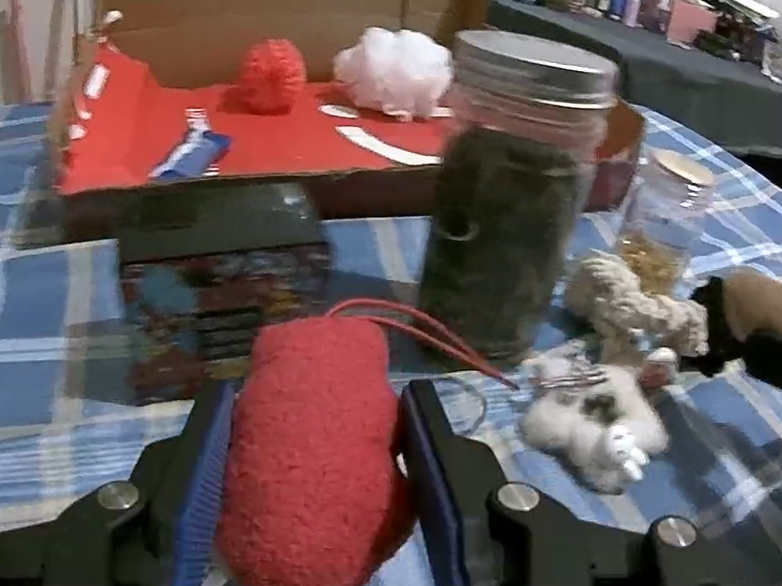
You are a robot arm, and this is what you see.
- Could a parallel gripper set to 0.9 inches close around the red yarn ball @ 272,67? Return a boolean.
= False
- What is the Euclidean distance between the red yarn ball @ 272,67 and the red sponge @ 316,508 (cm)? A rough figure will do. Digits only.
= 37
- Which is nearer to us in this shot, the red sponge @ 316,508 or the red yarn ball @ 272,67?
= red sponge
